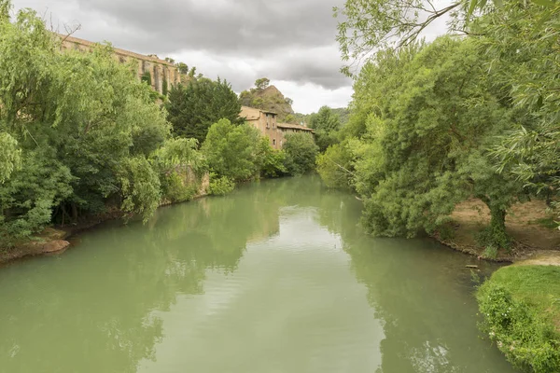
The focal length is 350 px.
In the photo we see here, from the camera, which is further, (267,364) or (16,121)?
(16,121)

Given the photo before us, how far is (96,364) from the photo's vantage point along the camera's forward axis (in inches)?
299

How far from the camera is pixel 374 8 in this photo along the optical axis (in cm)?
652

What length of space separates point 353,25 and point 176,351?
8010 millimetres

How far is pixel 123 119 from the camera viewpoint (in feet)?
54.4

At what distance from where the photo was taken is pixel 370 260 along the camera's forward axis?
567 inches

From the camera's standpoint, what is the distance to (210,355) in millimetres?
7758

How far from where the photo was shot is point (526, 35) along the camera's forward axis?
526 cm

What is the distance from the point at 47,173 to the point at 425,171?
1483 cm

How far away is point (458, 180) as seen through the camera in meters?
11.9

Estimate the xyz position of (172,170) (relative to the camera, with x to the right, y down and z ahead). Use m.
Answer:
(-7.62, -1.15, 24.67)

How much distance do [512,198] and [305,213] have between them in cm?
1455

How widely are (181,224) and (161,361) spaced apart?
14.2 metres

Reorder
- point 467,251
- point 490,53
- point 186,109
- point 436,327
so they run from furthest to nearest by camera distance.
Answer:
point 186,109
point 467,251
point 436,327
point 490,53

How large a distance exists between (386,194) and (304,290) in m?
5.68

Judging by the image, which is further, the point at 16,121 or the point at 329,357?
the point at 16,121

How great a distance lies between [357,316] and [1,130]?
13.7 m

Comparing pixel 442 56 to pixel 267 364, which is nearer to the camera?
pixel 267 364

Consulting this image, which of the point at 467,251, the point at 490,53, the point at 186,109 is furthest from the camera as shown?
the point at 186,109

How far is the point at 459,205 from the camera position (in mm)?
18875

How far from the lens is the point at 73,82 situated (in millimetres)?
13164

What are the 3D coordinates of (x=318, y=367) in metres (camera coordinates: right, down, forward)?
(0.81, 3.78, 7.26)

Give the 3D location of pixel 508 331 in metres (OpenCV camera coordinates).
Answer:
(4.47, 2.84, 6.83)
